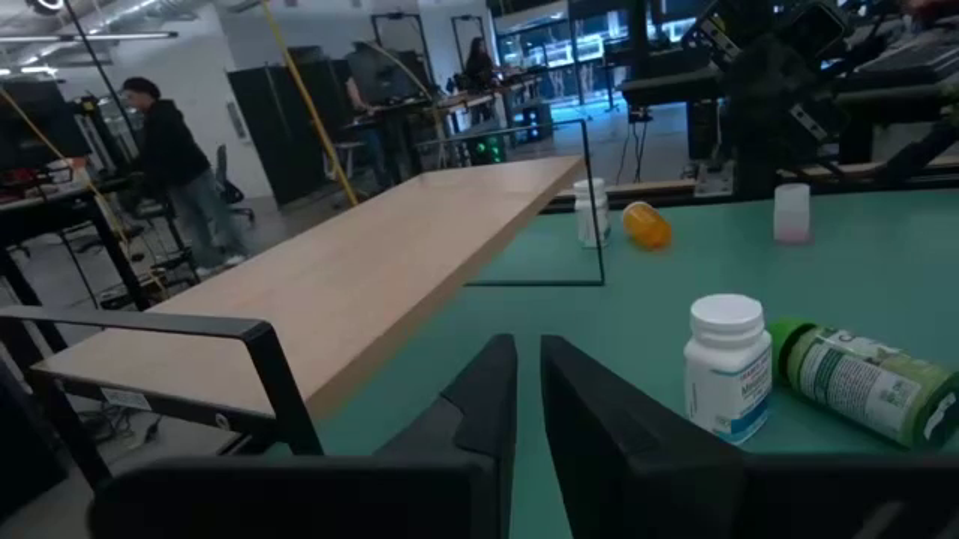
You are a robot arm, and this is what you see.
A grasp on the orange bottle near <648, 226> requires a jaw opening of about 0.05 metres.
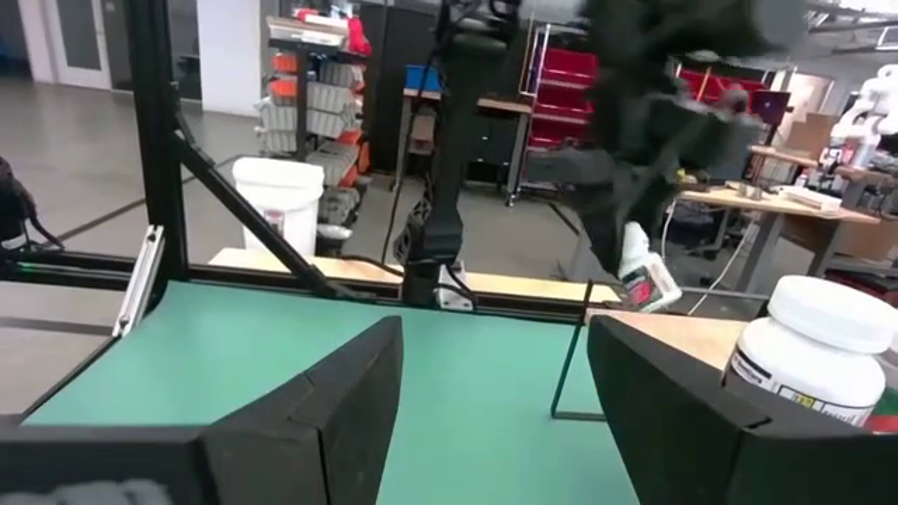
A grasp on the white bottle near <653, 289> requires a jaw opening of about 0.03 metres.
